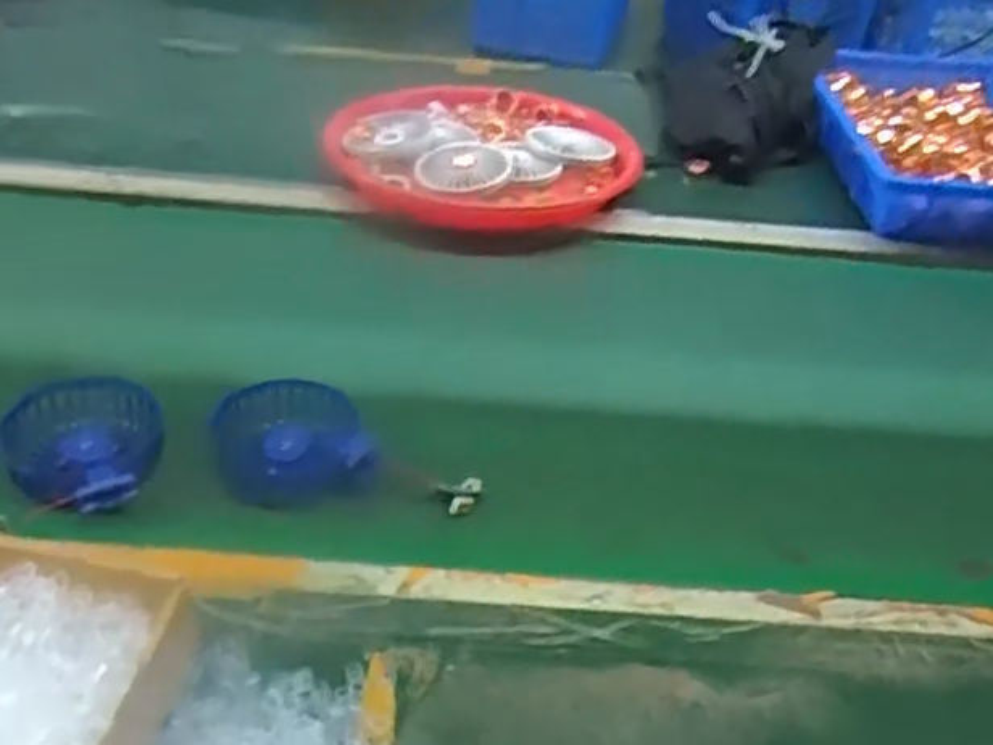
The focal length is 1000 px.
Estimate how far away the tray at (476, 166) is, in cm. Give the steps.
Edge pixels: (326, 160), (645, 160)
True size ≈ 31.0 cm
Size in pixels = 645 − 326 = 319 px
Depth = focal length × true size ÷ size in pixels = 1000 × 31.0 ÷ 319 = 97.2 cm
